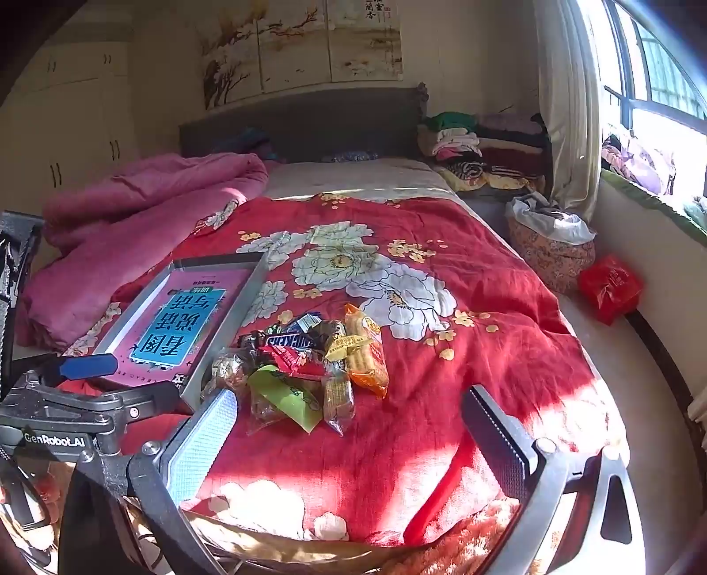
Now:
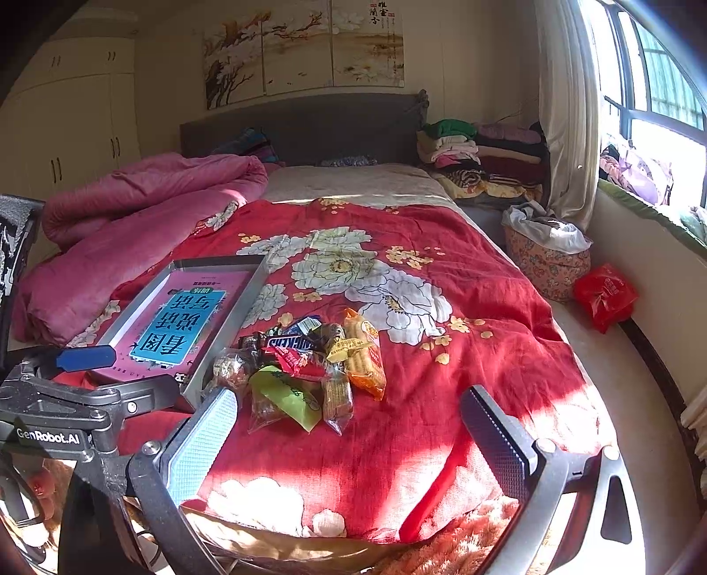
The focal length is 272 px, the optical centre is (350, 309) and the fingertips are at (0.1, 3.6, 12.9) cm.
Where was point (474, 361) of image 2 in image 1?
[480, 356]
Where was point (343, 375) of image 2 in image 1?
[343, 373]
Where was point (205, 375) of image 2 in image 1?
[204, 375]
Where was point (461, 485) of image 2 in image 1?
[467, 486]
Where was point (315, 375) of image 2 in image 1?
[314, 374]
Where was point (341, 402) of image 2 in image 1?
[342, 401]
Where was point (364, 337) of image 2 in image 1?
[365, 333]
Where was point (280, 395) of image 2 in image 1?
[279, 395]
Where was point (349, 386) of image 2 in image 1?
[349, 385]
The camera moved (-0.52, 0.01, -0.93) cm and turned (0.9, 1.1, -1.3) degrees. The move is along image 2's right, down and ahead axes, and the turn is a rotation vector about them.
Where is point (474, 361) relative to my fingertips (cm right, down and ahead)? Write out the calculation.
In image 1: (480, 356)
Lens distortion: small
Without the rotation = (480, 356) rotated by (-0.9, -1.1, 1.3) degrees = (473, 363)
Shift in y = 363 − 361 = 2 px, too small to triangulate
Depth ≈ 27.7 cm
Right of the camera ≈ 13.8 cm
Down from the camera ≈ 5.8 cm
Offset = (right, down, depth) − fingertips = (13.8, 5.8, 27.7) − (0.1, 3.6, 12.9) = (13.7, 2.2, 14.8) cm
Between the fingers? no
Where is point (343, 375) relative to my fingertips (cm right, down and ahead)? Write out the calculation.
In image 1: (343, 373)
Lens distortion: small
Without the rotation = (343, 373) rotated by (-0.9, -1.1, 1.3) degrees = (336, 377)
Shift in x = 336 − 343 = -7 px, too small to triangulate
Depth ≈ 24.6 cm
Right of the camera = (x − centre x) × depth / focal length = (343 − 350) × 24.6 / 272 = -0.6 cm
Down from the camera = (y − centre y) × depth / focal length = (375 − 309) × 24.6 / 272 = 6.0 cm
Offset = (right, down, depth) − fingertips = (-0.6, 6.0, 24.6) − (0.1, 3.6, 12.9) = (-0.7, 2.4, 11.7) cm
Between the fingers? no
